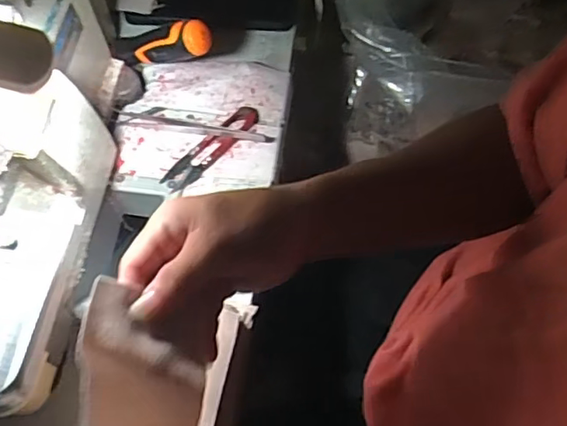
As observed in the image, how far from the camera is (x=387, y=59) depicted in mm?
502

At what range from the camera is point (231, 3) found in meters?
0.58

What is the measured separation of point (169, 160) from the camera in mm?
490

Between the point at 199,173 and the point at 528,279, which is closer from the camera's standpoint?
the point at 528,279

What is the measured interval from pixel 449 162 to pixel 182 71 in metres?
0.28

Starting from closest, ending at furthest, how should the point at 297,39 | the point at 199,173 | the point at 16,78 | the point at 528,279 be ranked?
the point at 16,78
the point at 528,279
the point at 199,173
the point at 297,39

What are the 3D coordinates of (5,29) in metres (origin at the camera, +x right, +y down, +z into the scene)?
(-0.130, -0.085, 0.266)

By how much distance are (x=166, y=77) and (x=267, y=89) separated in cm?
9.5

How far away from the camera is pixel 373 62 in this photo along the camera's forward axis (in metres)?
0.51

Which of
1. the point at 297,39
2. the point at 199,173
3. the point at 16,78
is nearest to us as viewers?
the point at 16,78

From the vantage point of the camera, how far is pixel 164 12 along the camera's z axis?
1.852 feet

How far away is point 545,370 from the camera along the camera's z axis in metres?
0.31

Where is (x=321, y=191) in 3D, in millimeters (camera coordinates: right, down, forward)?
(22, -12, 328)

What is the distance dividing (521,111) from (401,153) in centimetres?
7.8

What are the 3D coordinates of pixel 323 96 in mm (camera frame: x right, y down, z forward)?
(53, -156, 760)

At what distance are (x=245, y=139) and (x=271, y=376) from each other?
230 millimetres

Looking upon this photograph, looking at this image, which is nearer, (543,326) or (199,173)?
(543,326)

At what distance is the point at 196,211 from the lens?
302 millimetres

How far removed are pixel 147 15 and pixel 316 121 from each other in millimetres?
277

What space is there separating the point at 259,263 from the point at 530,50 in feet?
1.28

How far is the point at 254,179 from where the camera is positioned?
0.49 meters

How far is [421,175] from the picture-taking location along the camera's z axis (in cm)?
35.5

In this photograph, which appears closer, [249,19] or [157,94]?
[157,94]
